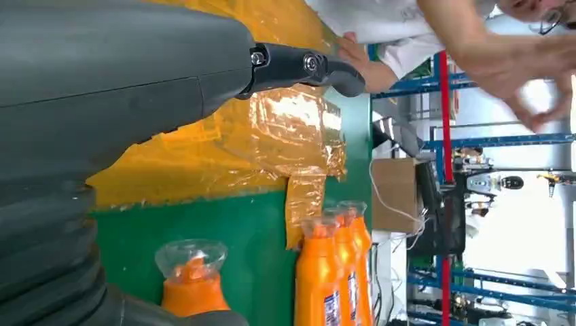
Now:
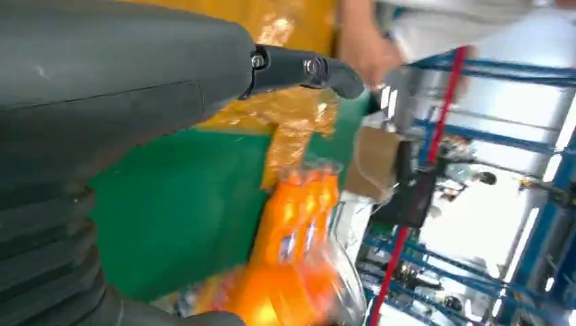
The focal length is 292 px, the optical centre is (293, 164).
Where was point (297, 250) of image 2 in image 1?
[343, 310]
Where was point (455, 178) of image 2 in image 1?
[479, 190]
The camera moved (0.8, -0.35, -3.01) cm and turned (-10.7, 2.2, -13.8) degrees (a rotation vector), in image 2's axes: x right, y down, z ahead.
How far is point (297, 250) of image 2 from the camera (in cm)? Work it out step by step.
Match in image 1: (343, 310)
Lens distortion: small
Without the rotation = (343, 310) rotated by (10.7, -2.2, 13.8) degrees = (301, 253)
Disparity in x = 301 - 297 = 4 px, too small to triangulate
Depth by eye: about 53.5 cm
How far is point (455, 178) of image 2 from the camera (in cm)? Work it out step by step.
Match in image 1: (479, 190)
Lens distortion: small
Without the rotation = (479, 190) rotated by (10.7, -2.2, 13.8) degrees = (457, 177)
Disparity in x = 457 - 455 = 2 px, too small to triangulate
Depth by eye: about 336.4 cm
